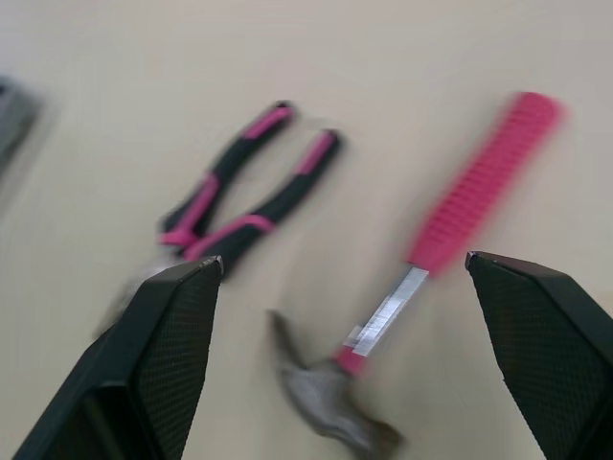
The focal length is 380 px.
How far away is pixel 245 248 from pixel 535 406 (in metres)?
0.132

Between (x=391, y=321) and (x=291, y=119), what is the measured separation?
118 mm

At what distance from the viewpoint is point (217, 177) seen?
0.647 ft

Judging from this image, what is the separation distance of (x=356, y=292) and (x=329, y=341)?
0.025 m

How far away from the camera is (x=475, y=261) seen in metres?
0.098

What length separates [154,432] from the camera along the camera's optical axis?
0.060 m

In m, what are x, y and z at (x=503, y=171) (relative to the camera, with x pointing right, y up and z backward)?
(0.084, 0.025, -0.161)

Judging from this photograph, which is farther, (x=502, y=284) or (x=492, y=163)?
(x=492, y=163)

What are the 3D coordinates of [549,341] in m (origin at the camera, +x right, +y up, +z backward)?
(0.044, -0.021, -0.068)

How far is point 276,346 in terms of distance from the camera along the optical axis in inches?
6.23

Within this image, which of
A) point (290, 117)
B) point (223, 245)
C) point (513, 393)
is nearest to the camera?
point (513, 393)

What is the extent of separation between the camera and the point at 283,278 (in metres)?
0.188

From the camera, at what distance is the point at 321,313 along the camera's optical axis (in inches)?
6.77

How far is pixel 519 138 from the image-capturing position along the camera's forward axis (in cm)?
16.3

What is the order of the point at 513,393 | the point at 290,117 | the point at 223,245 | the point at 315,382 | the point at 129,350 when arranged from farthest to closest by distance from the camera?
the point at 290,117, the point at 223,245, the point at 315,382, the point at 513,393, the point at 129,350

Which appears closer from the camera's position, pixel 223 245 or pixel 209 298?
pixel 209 298

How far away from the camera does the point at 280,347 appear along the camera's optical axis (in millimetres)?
156

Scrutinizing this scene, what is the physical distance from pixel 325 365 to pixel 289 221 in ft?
0.237

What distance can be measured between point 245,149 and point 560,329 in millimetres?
167

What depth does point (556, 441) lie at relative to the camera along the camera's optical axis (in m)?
0.066

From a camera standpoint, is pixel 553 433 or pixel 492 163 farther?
pixel 492 163

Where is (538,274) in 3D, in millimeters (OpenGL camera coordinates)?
(46, -9, -74)

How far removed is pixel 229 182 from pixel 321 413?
0.121m
